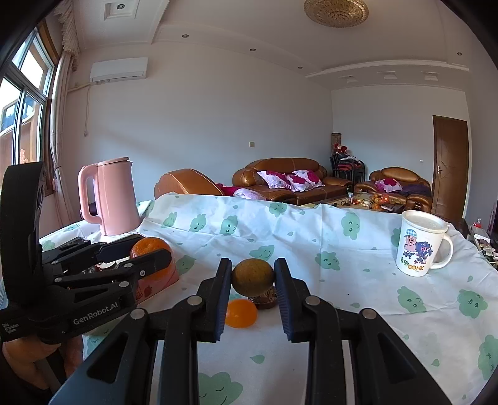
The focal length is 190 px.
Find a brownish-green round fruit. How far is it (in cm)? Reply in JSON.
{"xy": [253, 276], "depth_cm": 10.8}
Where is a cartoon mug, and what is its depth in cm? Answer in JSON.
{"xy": [414, 236], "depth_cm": 22.4}
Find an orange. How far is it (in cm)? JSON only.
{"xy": [241, 311], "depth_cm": 18.8}
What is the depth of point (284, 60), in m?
2.722
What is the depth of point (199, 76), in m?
2.220
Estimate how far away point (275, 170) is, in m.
2.995
